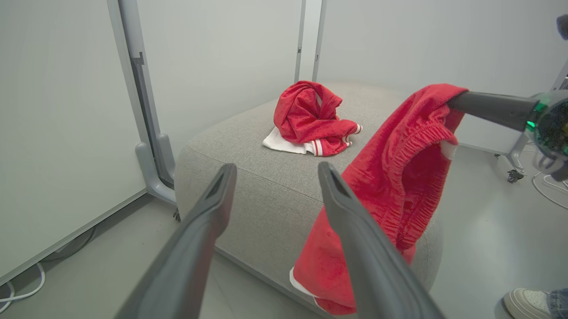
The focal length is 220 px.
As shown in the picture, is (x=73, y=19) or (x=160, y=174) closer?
(x=73, y=19)

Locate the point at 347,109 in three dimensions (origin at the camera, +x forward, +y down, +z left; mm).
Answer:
(654, -132, -192)

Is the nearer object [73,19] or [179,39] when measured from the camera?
[73,19]

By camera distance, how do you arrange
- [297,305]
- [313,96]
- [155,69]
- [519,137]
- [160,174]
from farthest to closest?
1. [519,137]
2. [160,174]
3. [155,69]
4. [297,305]
5. [313,96]

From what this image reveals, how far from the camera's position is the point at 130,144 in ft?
2.11

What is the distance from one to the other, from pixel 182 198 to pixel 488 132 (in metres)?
1.56

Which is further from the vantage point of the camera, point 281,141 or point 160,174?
point 160,174

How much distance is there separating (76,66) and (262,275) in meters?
0.65

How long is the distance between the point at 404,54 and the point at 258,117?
103.1 cm

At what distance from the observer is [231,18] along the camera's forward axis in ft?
2.78

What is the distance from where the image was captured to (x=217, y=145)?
0.47 m

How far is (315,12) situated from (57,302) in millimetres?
1641

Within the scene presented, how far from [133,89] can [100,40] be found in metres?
0.14

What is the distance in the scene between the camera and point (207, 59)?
805mm

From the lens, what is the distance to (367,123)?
0.57m

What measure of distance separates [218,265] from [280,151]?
39.1cm

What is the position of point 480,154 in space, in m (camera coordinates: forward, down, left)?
(1.254, 0.010, -1.177)

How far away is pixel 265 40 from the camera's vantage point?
1.08 metres

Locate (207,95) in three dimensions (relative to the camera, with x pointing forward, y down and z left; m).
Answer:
(0.867, -0.230, 0.306)

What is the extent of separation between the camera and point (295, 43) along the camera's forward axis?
1.35 meters

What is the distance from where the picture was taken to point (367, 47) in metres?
1.24

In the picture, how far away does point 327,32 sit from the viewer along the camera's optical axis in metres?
1.32

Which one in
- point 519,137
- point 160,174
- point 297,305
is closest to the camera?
point 297,305
